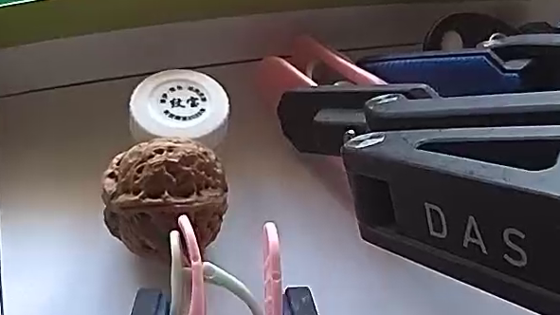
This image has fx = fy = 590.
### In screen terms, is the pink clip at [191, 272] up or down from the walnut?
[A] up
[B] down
[B] down

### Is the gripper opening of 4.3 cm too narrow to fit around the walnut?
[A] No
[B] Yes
[A] No

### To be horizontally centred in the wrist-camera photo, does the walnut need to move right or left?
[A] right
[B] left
[A] right

